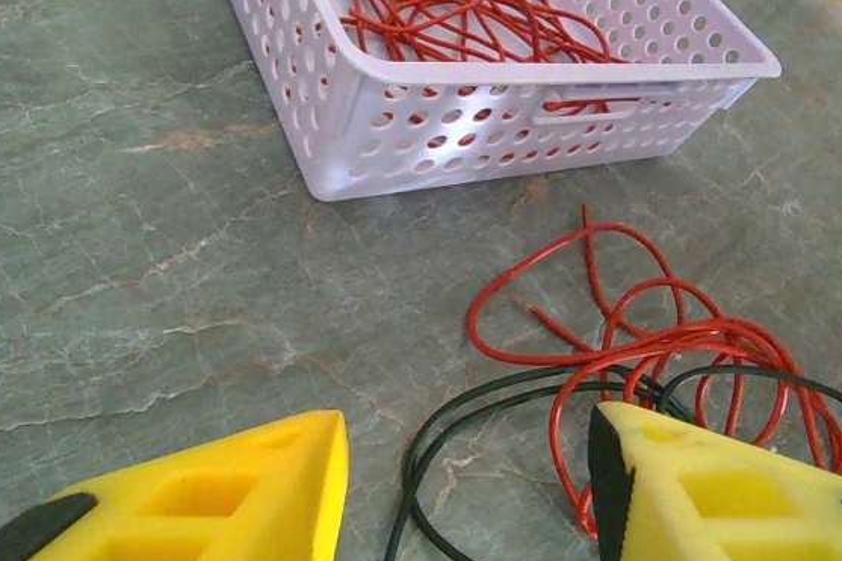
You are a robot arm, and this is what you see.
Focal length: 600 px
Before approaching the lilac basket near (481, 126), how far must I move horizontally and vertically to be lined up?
right 0.6 centimeters and up 0.1 centimeters
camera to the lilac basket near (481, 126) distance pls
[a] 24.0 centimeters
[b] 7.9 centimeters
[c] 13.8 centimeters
[a]
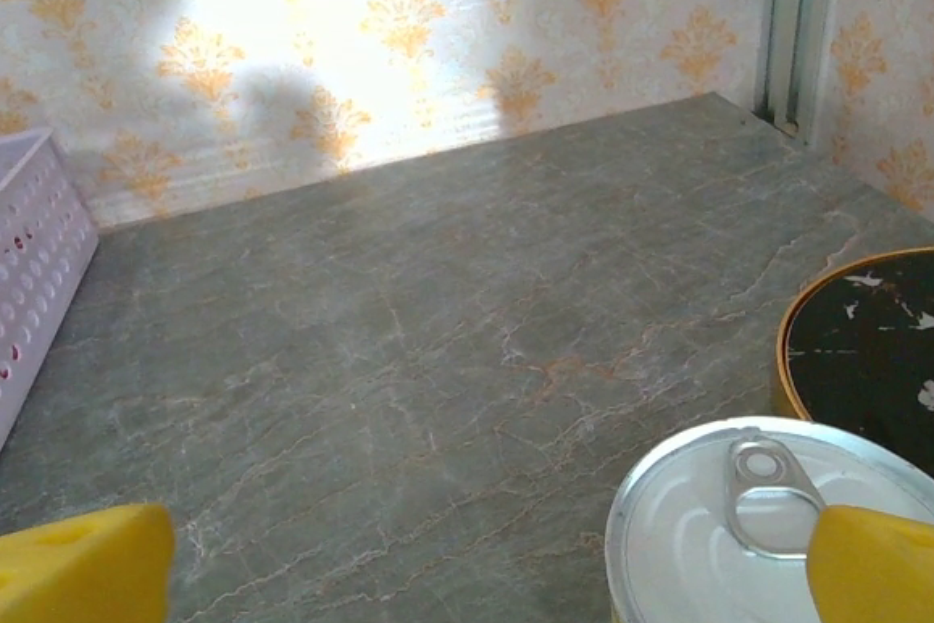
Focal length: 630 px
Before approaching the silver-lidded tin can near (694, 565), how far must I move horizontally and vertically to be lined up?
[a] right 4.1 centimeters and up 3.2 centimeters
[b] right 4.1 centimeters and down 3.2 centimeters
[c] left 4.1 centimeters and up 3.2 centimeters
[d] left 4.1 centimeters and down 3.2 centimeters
[b]
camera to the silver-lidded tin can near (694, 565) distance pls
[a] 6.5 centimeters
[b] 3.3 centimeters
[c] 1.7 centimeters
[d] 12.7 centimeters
[d]
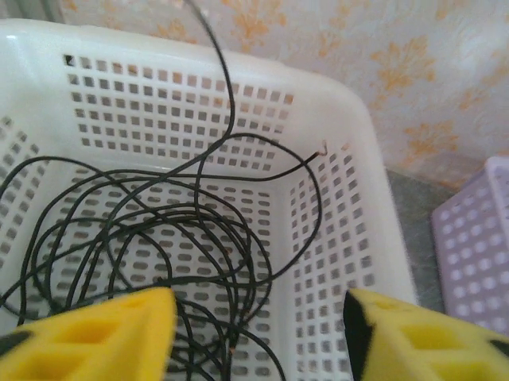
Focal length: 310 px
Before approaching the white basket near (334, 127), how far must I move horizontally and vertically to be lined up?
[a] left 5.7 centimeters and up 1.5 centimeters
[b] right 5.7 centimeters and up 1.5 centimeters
[b]
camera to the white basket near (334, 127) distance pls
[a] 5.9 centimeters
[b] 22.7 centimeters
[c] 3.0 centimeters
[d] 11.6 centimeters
[b]
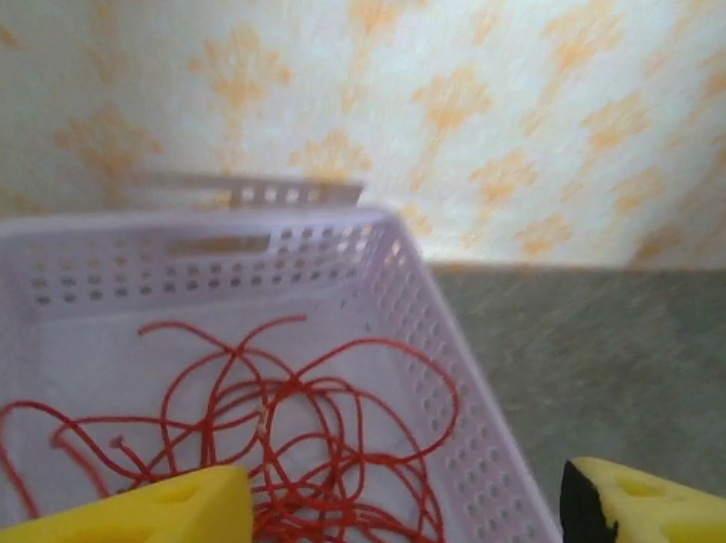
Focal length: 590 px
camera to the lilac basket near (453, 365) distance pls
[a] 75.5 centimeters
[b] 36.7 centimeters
[b]
